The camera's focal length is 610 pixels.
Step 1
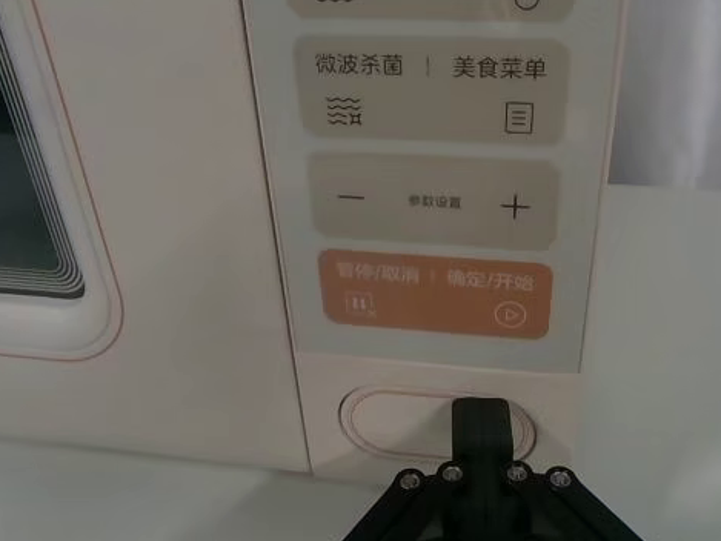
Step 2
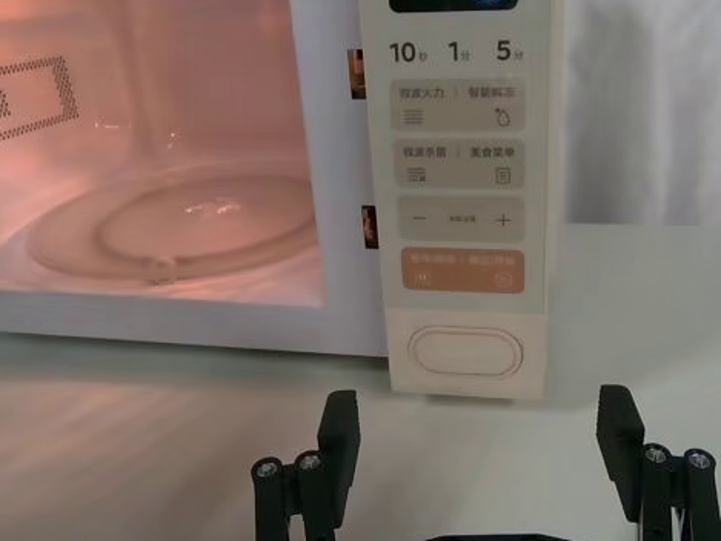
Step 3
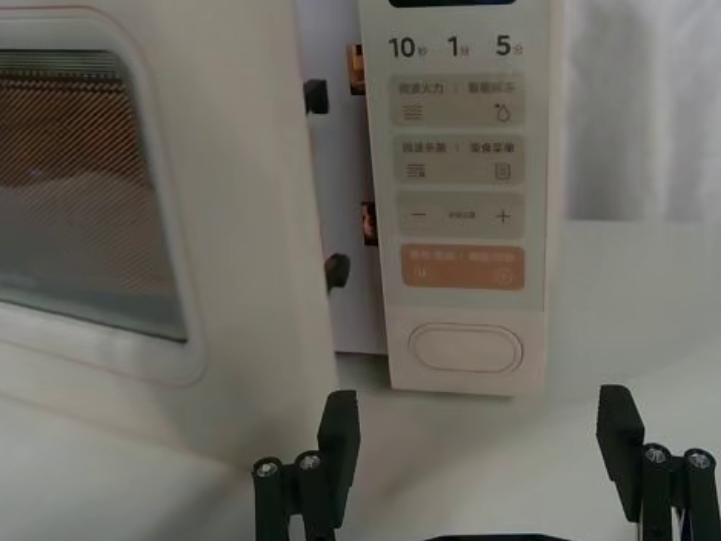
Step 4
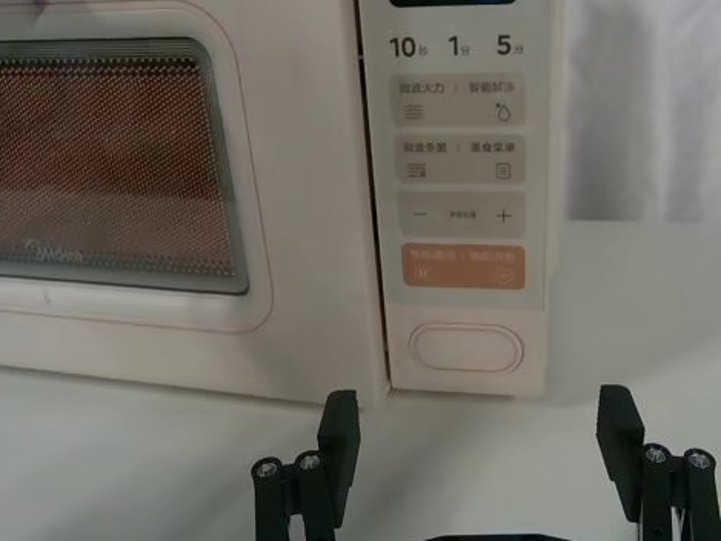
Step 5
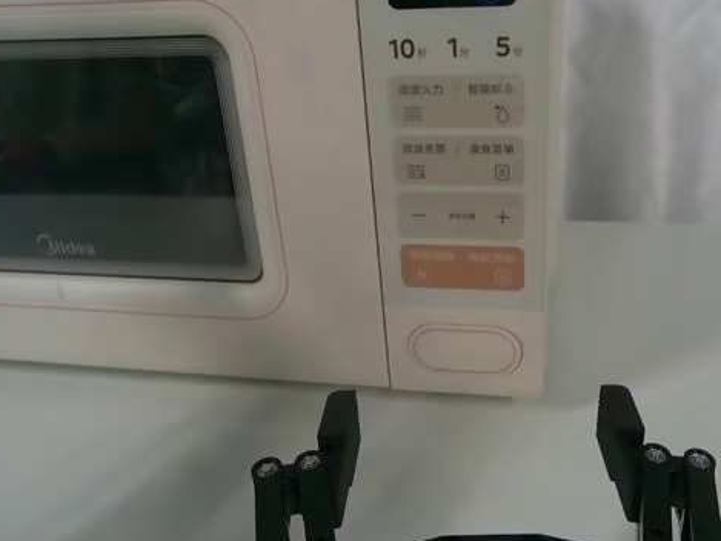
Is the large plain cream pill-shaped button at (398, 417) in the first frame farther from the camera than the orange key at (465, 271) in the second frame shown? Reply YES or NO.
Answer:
NO
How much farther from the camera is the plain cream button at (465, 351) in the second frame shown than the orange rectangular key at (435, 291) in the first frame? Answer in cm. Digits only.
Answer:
15.4
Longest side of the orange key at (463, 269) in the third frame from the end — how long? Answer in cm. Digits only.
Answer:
5.8
